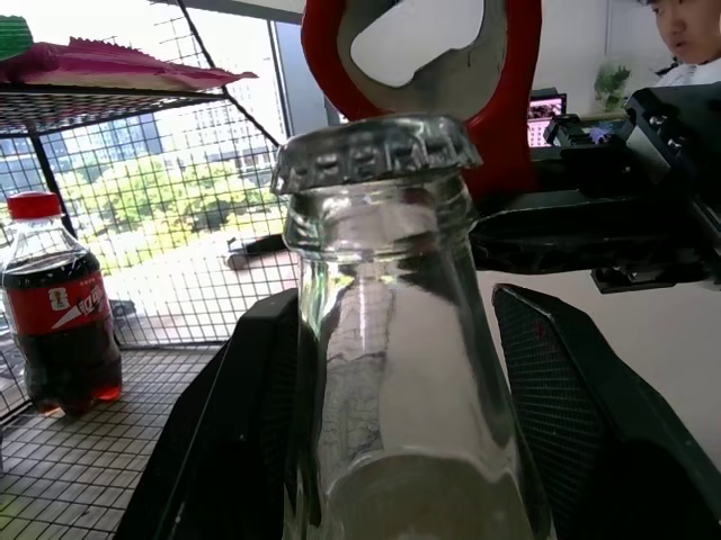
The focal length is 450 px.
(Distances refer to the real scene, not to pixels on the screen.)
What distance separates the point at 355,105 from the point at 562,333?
5.8cm

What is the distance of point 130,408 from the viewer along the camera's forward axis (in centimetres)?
31.1

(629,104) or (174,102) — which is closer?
(629,104)

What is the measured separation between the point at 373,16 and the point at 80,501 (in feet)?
0.89

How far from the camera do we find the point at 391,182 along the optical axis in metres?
0.07

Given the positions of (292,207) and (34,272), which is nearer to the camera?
(292,207)

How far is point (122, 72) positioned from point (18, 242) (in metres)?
0.17

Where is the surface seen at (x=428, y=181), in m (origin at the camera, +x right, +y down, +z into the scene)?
(0.011, -0.015, 0.075)

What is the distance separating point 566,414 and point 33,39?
20.0 centimetres

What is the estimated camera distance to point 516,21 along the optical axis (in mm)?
80

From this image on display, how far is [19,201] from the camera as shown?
0.29 meters

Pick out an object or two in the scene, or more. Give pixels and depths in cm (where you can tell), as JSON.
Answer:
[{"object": "crimped metal cap", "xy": [377, 153]}, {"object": "glass bottle", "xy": [394, 338]}, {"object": "red bottle opener", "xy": [424, 73], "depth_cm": 10.3}]

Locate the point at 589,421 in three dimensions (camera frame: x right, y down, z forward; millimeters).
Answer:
(32, 21, 62)

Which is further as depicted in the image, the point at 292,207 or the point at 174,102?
the point at 174,102

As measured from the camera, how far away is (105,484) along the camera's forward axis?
0.794 ft

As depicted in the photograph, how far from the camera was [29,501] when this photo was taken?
9.36 inches

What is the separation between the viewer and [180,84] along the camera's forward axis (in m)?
0.26

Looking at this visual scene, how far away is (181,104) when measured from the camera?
0.33 metres
